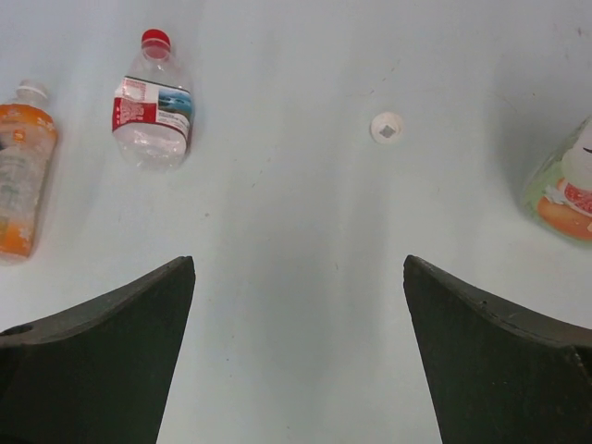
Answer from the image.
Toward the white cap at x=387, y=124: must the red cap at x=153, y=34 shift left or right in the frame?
right
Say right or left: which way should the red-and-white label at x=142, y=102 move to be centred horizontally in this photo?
right
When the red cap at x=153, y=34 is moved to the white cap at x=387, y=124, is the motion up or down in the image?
down
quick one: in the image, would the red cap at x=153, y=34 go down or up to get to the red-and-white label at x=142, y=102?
down
